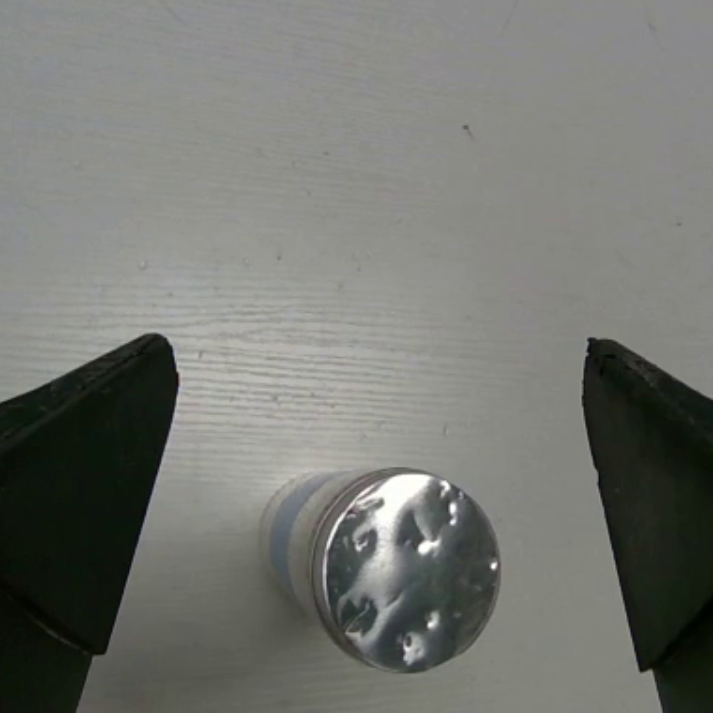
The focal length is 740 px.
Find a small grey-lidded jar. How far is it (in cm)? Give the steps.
Pixel: (385, 552)
Opposite edges: (379, 470), (379, 668)
Size in the image = 668 - 470 = 198 px
Real size ≈ 5.5 cm
Depth = focal length * real size / size in the image = 740 * 5.5 / 198 = 20.6 cm
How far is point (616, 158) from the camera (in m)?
0.468
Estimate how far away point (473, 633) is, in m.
0.217
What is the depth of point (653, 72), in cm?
49.8
